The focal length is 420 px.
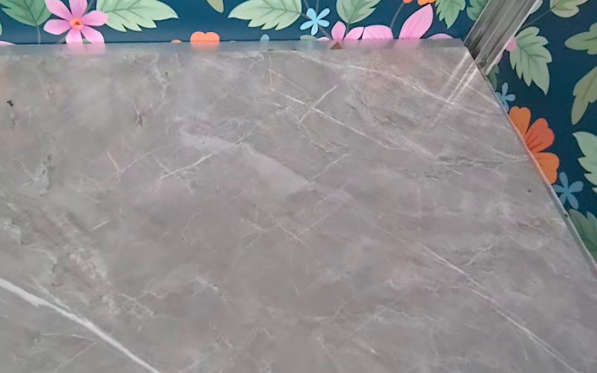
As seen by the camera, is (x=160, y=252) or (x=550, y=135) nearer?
(x=160, y=252)

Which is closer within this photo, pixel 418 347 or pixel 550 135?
pixel 418 347

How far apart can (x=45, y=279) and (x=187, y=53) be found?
0.255 metres

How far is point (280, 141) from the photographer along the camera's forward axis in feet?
1.293

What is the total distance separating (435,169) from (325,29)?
0.189 metres

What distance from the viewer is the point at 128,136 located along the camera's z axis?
360mm

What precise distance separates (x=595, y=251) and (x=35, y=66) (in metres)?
0.574

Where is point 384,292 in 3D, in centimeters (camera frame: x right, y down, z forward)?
(6.5, 7.8, 33.5)

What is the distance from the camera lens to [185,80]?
1.352 ft

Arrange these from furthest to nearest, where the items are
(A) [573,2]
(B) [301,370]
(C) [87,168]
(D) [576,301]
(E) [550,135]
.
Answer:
(E) [550,135] > (A) [573,2] > (D) [576,301] > (C) [87,168] > (B) [301,370]

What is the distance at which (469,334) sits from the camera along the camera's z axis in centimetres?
33.3

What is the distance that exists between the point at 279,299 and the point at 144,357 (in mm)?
104

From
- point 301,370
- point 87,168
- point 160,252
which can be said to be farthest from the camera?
point 87,168

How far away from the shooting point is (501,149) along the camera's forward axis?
44.0 centimetres

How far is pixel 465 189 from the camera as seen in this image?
0.410 m

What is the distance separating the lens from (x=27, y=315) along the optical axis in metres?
0.263

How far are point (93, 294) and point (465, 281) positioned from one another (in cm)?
29.0

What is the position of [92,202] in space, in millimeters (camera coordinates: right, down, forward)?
(-167, 12, 319)

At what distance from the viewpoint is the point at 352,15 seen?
18.82 inches

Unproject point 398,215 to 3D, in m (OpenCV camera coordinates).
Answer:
(0.084, 0.024, 0.379)

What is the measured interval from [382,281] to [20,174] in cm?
30.4

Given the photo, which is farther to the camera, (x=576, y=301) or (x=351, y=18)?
(x=351, y=18)

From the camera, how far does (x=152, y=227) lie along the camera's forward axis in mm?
319
